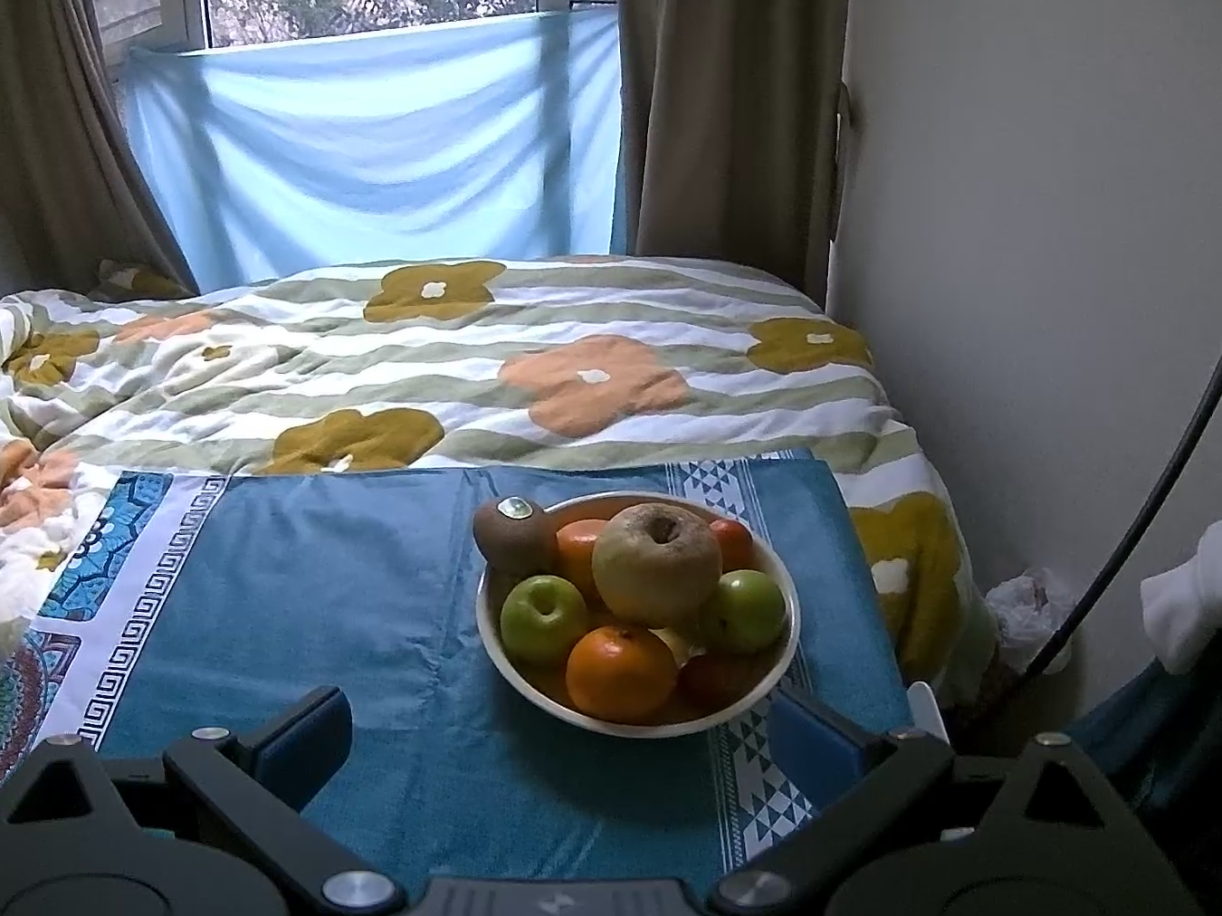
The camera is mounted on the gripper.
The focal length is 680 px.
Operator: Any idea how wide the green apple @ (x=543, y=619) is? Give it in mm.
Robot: Best guess: 47 mm.
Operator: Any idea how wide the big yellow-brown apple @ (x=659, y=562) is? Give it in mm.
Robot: Best guess: 72 mm.
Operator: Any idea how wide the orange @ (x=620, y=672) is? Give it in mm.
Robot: Best guess: 61 mm.
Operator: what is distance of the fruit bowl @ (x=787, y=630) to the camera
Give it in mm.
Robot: Estimated at 387 mm.
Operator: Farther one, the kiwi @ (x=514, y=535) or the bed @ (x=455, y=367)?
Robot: The bed, by depth.
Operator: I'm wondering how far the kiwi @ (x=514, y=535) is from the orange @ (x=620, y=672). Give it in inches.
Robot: I get 4.3 in.
